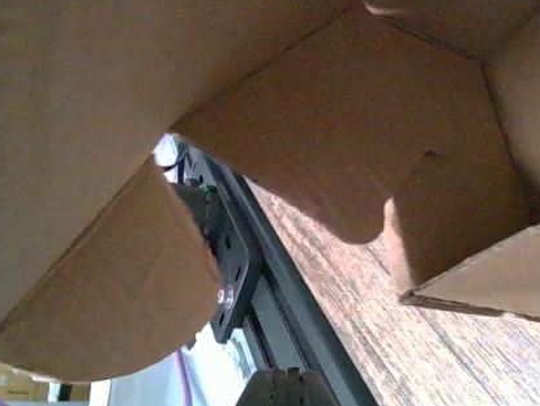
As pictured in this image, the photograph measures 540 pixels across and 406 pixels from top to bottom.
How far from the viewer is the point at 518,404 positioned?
0.446 feet

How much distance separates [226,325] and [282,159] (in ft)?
0.767

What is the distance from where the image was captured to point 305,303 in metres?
0.256

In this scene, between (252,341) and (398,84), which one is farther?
(252,341)

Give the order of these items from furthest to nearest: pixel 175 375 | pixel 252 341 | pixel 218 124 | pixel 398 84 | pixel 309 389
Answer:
pixel 175 375
pixel 252 341
pixel 398 84
pixel 218 124
pixel 309 389

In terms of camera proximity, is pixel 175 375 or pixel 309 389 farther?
pixel 175 375

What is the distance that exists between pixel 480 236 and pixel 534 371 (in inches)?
1.56

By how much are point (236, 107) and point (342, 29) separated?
47mm

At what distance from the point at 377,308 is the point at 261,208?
14.7 centimetres

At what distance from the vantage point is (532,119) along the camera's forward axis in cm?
15.0

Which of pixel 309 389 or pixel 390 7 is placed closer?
pixel 309 389

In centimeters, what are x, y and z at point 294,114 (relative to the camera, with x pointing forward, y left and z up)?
(11.9, -0.6, 2.1)

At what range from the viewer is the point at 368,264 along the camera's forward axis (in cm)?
21.3

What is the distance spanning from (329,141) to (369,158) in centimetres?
1.2

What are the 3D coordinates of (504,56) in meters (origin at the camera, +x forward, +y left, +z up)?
(0.165, -0.076, 0.048)

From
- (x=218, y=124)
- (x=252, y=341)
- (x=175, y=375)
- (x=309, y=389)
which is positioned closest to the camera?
(x=309, y=389)

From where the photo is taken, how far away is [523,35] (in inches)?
6.27

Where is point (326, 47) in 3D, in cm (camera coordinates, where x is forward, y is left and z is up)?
(13.4, -1.5, 4.0)

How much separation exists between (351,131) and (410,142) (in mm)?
19

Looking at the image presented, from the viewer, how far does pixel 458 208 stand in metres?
0.133

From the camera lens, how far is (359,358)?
0.206 metres

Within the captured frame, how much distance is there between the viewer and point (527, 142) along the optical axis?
150 mm

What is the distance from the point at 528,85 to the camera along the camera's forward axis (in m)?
0.154
